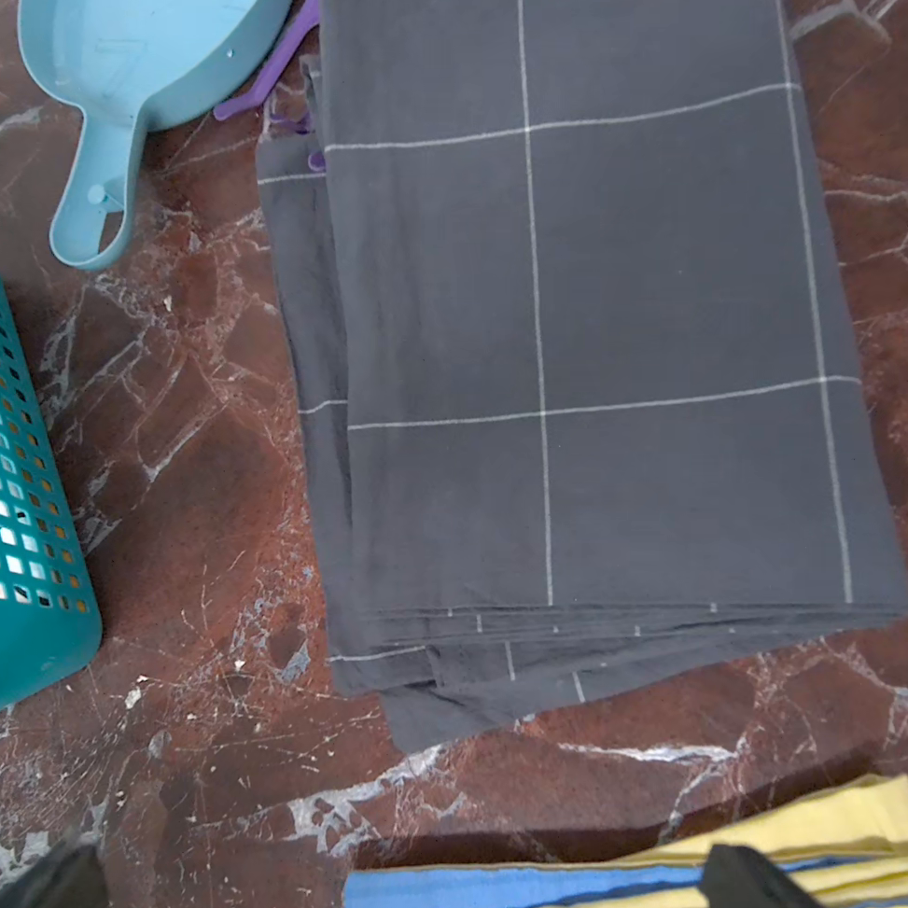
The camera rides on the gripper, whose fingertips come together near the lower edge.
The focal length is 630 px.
> The distance from the gripper fingertips to the blue dustpan is what in millimeters? Answer in a sentence.
Distance from the claw tips to the blue dustpan is estimated at 374 mm.
